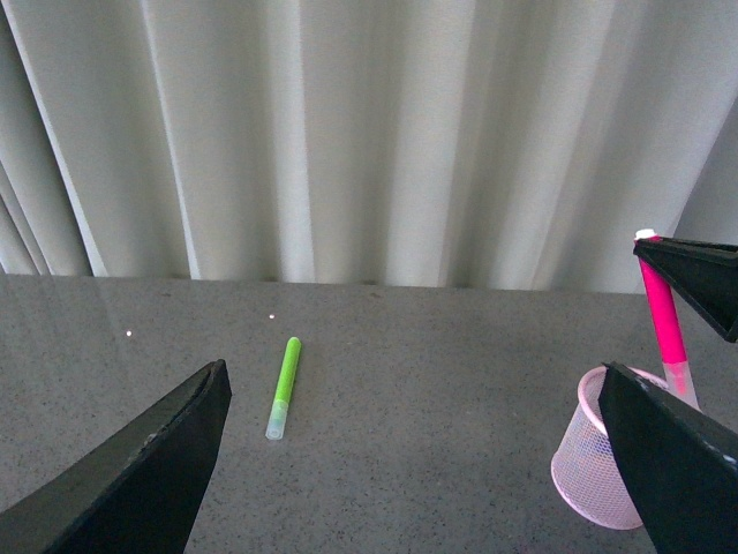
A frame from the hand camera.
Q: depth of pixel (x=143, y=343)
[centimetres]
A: Roughly 52.6 cm
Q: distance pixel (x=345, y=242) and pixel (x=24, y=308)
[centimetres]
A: Roughly 41.1 cm
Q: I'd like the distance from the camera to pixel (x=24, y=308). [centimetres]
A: Roughly 56.9 cm
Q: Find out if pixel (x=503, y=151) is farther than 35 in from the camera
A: No
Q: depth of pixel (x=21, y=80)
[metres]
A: Roughly 0.506 m
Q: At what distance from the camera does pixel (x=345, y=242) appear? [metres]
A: Roughly 0.630 m
